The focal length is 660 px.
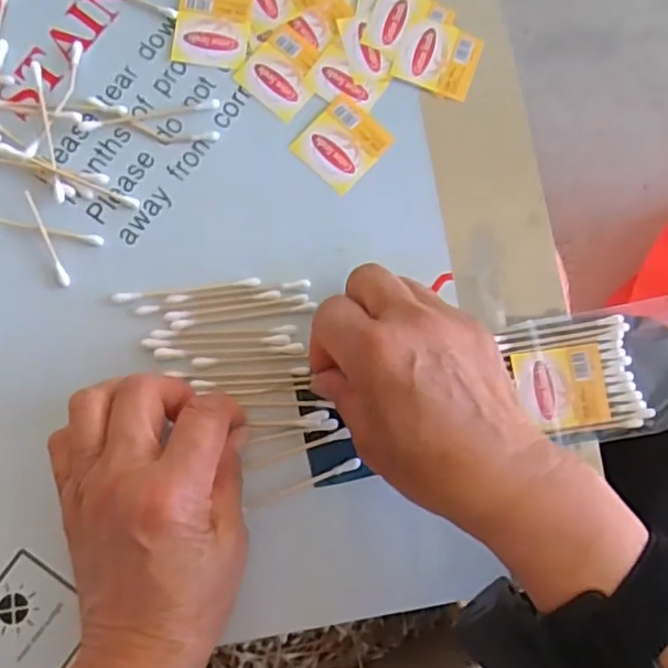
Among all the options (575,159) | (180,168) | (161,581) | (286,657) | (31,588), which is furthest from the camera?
(575,159)

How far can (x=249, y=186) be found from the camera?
0.348 metres

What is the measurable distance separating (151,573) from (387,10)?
12.09 inches

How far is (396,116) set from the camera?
0.353 metres

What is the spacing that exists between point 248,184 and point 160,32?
98mm

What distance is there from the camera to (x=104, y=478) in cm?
26.4

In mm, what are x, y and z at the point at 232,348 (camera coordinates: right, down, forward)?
(-51, 7, 330)

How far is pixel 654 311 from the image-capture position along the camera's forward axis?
336mm

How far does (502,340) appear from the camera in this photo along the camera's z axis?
0.336m

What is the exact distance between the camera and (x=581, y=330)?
1.094 feet

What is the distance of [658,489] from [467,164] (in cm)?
18.7

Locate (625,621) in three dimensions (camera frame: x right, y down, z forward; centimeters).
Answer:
(9.8, 9.6, 22.1)

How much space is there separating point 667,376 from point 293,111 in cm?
23.5

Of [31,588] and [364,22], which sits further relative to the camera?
[364,22]

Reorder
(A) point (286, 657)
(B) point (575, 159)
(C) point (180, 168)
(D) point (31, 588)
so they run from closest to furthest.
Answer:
(D) point (31, 588) < (C) point (180, 168) < (A) point (286, 657) < (B) point (575, 159)

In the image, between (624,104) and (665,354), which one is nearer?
(665,354)

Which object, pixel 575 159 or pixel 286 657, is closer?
pixel 286 657

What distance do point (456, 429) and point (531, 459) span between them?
0.031 m

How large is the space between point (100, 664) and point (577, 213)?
771mm

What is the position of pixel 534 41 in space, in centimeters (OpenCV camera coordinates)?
(25.4, -37.2, 83.6)

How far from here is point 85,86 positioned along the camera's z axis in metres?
0.346

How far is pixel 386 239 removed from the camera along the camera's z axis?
0.347 metres

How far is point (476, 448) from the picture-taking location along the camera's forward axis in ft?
0.825
